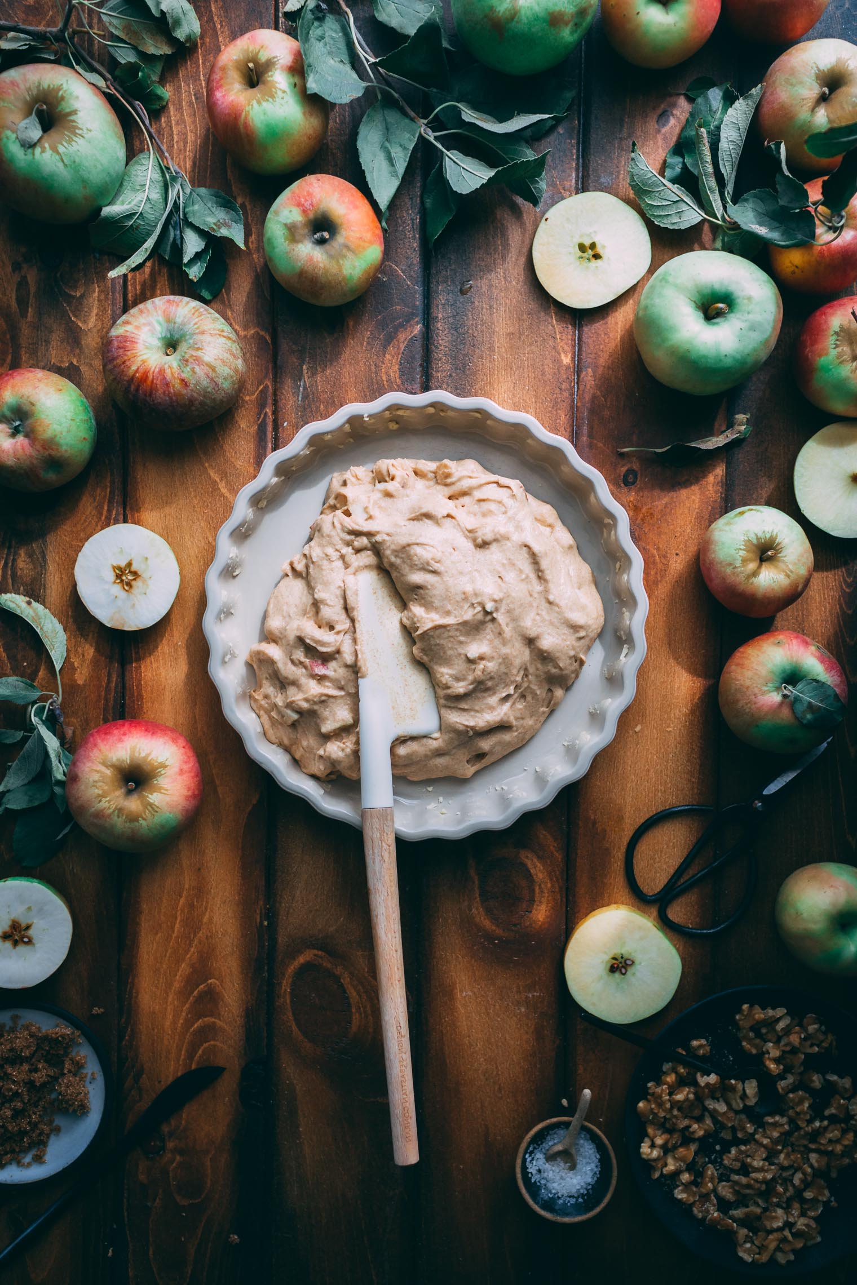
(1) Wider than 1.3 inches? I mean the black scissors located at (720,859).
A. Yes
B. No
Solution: A.
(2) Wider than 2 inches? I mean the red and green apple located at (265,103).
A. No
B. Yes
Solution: B.
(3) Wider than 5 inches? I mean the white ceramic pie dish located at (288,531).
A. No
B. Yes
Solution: B.
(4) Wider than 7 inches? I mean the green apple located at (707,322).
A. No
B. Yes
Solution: A.
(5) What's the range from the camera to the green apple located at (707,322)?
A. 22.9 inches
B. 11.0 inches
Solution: A.
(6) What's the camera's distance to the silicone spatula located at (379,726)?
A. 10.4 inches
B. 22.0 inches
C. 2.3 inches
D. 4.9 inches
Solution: B.
